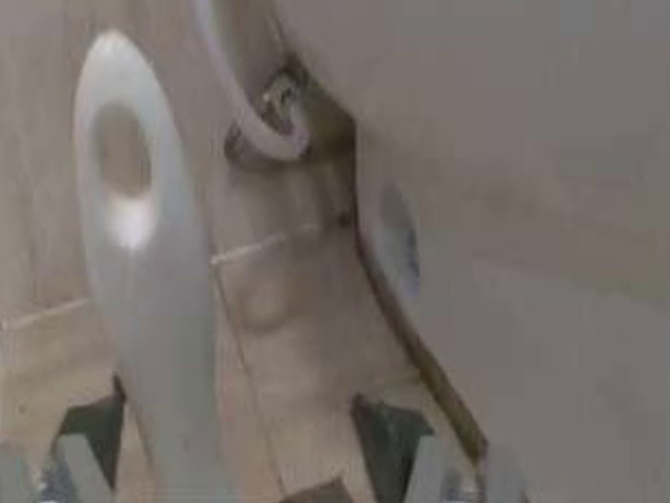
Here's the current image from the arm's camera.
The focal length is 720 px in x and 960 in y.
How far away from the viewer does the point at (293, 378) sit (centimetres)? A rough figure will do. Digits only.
72
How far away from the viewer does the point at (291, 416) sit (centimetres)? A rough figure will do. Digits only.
69
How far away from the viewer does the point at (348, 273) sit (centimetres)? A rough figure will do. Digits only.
83
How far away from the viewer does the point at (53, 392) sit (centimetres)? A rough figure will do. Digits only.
63
